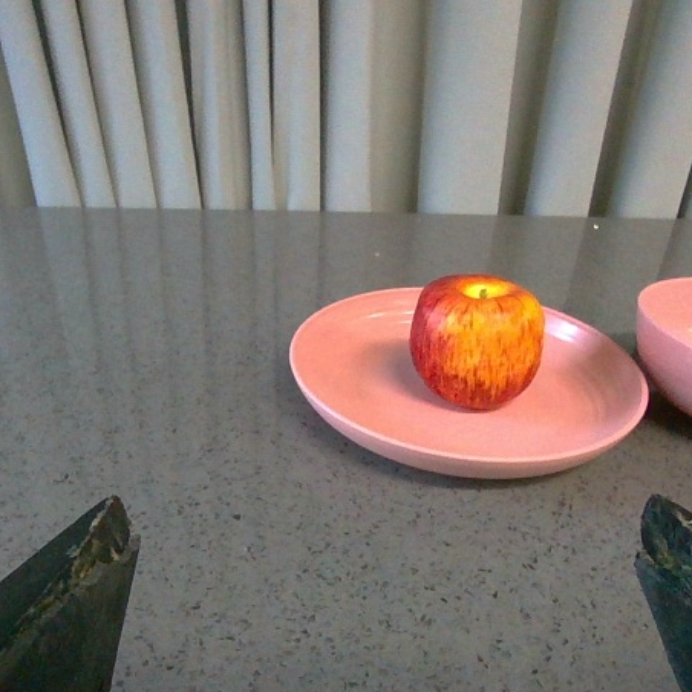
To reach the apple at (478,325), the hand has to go right.
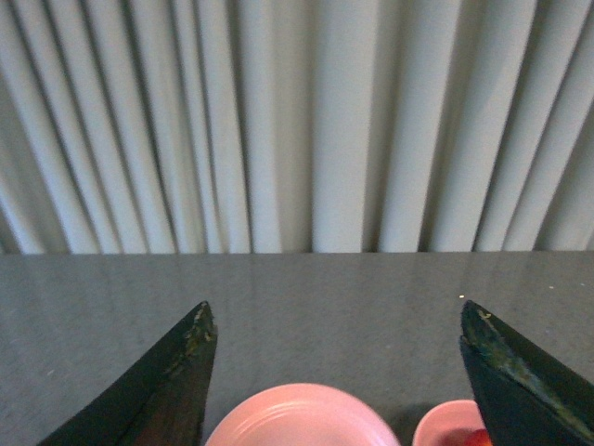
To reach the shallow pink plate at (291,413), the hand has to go left.
